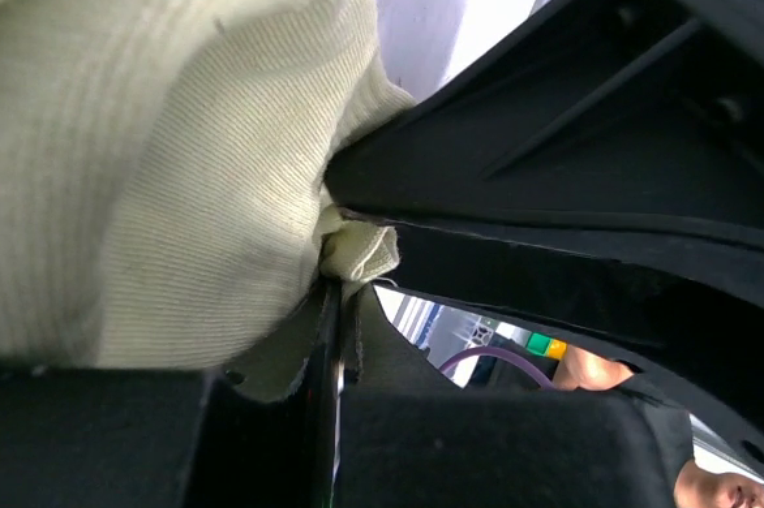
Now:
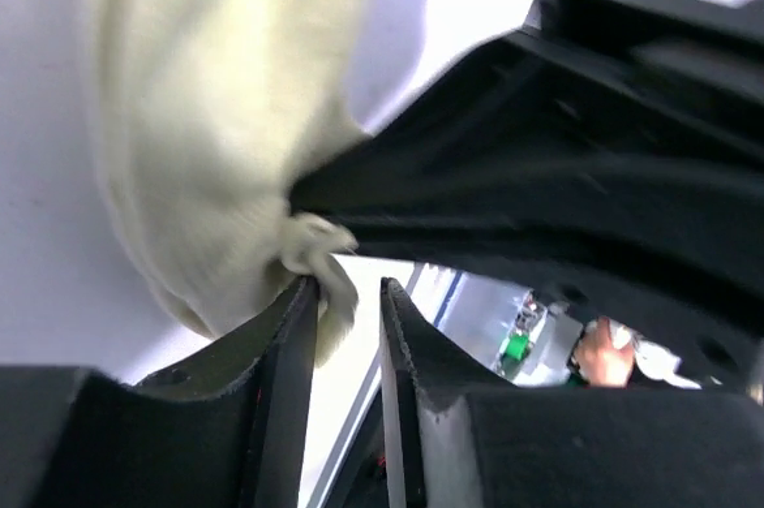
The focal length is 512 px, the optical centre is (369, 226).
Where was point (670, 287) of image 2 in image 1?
moved
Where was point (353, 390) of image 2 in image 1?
hidden
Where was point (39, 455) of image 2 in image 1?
on the gripper
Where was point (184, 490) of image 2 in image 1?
on the gripper
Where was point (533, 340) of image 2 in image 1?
hidden
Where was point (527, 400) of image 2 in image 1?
on the gripper
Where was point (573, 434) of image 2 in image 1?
on the gripper
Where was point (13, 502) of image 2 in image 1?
on the gripper
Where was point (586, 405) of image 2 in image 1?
on the gripper
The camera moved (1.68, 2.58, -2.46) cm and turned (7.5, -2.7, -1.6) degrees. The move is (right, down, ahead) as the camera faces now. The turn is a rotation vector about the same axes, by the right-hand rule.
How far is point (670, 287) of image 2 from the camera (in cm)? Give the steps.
In image 1: it moved, so can't triangulate
Estimated depth ≈ 10.7 cm
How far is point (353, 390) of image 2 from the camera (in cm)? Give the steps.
In image 1: hidden, so can't triangulate
Estimated depth ≈ 29.0 cm
